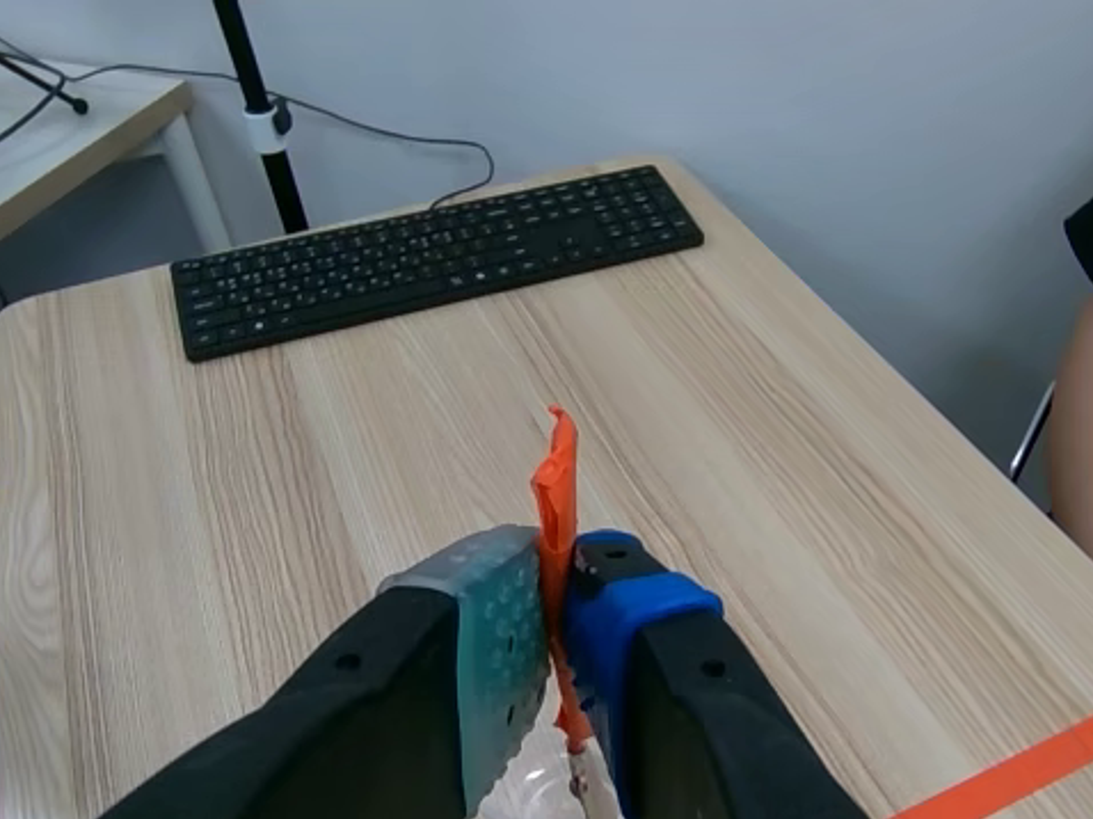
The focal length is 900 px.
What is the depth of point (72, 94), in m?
0.949
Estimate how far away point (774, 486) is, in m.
0.589
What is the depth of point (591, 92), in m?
0.850
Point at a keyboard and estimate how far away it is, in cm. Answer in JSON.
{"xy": [437, 255], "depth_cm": 73.6}
